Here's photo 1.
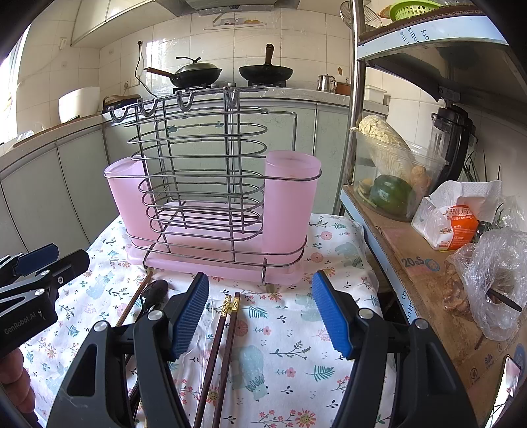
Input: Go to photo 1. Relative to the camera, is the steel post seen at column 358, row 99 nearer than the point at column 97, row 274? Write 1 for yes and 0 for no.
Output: 0
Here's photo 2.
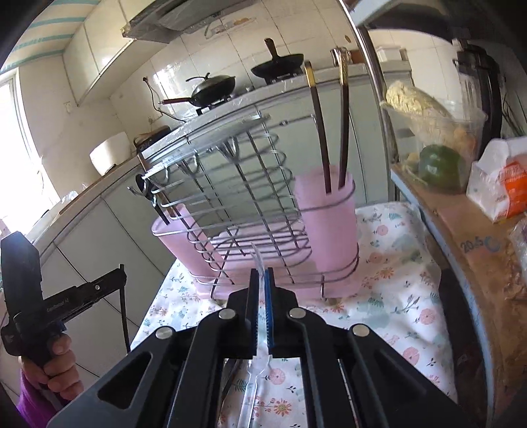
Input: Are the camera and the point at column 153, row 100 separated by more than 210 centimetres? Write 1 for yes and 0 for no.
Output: 0
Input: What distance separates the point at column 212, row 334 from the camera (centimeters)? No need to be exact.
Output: Approx. 6 centimetres.
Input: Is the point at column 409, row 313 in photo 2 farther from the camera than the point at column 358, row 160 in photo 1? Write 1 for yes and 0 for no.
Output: 0
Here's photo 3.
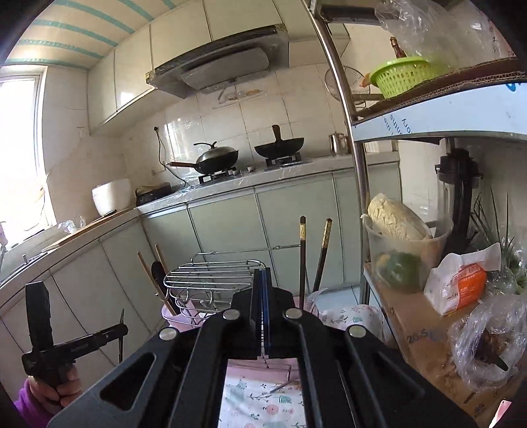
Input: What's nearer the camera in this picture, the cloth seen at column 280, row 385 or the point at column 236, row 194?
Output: The cloth seen at column 280, row 385.
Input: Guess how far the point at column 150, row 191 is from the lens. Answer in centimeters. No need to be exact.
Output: Approx. 126 centimetres.
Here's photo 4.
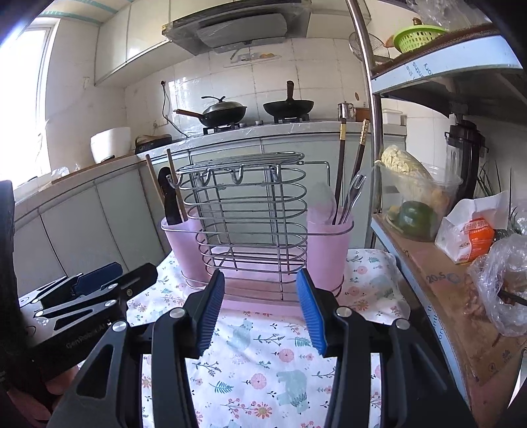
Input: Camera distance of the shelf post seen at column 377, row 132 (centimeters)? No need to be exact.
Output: Approx. 44 centimetres.
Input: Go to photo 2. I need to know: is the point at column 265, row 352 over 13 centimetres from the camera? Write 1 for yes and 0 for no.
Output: 1
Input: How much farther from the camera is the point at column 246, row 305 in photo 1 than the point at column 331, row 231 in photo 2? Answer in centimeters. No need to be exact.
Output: 5 centimetres.
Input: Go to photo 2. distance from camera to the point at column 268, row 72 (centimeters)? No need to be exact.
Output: Approx. 85 centimetres.
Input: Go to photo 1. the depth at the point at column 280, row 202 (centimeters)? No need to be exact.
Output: Approx. 20 centimetres.
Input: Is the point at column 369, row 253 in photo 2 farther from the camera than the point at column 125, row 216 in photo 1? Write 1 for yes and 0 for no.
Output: 1
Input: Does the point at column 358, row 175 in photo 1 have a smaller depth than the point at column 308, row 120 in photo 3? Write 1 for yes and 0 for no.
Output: 1
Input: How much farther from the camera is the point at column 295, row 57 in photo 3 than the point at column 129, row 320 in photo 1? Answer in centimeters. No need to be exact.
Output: 82 centimetres.
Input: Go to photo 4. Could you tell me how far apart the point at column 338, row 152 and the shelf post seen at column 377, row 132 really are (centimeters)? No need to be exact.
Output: Approx. 47 centimetres.
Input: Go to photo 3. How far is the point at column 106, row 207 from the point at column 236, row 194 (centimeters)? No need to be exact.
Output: Approx. 93 centimetres.
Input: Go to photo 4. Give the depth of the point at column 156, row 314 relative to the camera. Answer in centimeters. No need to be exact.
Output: Approx. 31 centimetres.
